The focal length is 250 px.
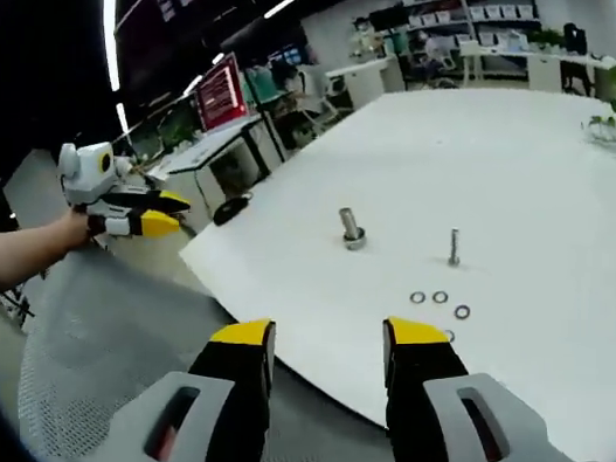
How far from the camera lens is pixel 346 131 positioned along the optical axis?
0.845 metres

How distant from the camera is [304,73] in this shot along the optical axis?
2289mm

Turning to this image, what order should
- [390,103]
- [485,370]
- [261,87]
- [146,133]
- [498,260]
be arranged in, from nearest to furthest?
[485,370], [498,260], [390,103], [261,87], [146,133]

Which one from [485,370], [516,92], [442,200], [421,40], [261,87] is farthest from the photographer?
[421,40]

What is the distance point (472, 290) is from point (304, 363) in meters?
0.220

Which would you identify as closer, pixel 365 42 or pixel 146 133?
pixel 365 42

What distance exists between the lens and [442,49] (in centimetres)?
325.3

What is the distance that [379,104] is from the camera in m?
1.000

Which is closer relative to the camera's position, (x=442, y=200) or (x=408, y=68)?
(x=442, y=200)

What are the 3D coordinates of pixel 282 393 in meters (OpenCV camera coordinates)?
(-0.032, 0.192, 0.245)

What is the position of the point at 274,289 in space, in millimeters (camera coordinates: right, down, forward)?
(-54, 94, 388)

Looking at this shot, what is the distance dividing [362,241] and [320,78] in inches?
105.87

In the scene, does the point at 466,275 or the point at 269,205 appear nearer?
the point at 466,275

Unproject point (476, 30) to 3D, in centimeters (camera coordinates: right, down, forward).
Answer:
(309.1, -363.9, 260.5)

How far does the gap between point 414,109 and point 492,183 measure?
0.582m

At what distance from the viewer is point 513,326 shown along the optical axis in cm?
18.5

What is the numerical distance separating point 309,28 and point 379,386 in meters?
6.774

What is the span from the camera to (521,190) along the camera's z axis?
1.011ft

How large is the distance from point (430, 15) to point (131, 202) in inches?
220.44

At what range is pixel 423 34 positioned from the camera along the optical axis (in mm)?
3347

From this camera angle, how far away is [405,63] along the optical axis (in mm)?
3443

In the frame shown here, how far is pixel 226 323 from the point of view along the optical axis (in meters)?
0.377

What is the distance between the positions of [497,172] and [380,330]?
37.5 cm
